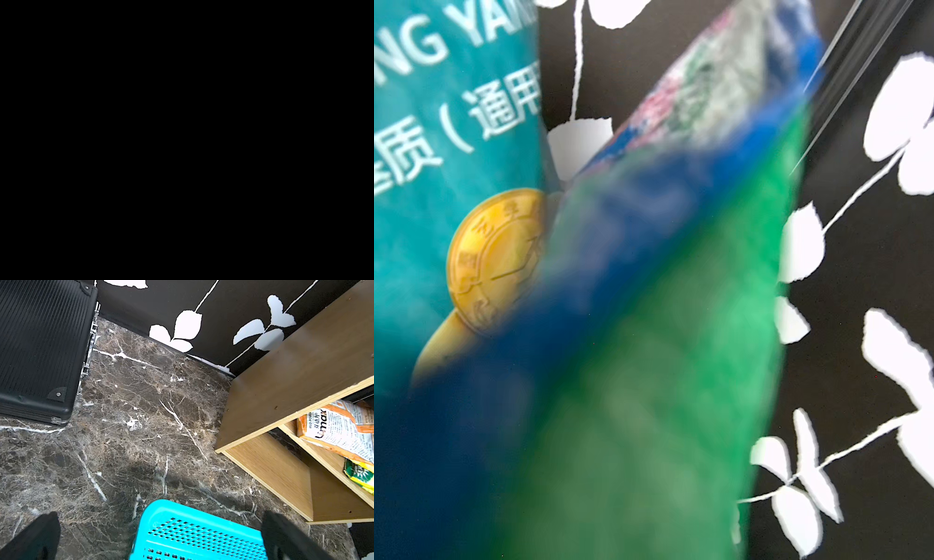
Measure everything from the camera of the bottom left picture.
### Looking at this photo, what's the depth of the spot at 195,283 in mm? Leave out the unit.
465

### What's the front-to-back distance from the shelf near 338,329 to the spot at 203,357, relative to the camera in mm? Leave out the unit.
263

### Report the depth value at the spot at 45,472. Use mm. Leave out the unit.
298

